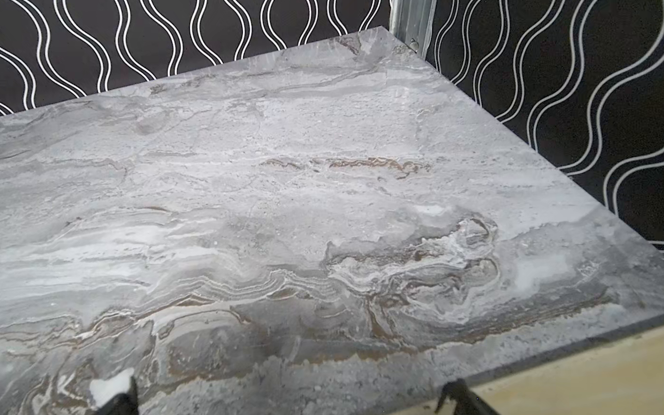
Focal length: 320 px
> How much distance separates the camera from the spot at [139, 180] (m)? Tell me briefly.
The camera is separated from the spot at [139, 180] by 0.240m.
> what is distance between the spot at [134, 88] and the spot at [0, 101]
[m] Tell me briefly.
A straight line from the spot at [134, 88] to the spot at [0, 101] would be 0.160m long.
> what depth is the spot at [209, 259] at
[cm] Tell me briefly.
From the viewpoint of this photo, the spot at [209, 259] is 19.1cm away.
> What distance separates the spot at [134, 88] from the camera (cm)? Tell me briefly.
Along the camera's viewing axis, the spot at [134, 88] is 34.0cm out.
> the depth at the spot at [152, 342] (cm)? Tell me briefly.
From the lens, the spot at [152, 342] is about 15.5cm away.
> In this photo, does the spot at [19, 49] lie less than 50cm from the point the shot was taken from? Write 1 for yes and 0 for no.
1
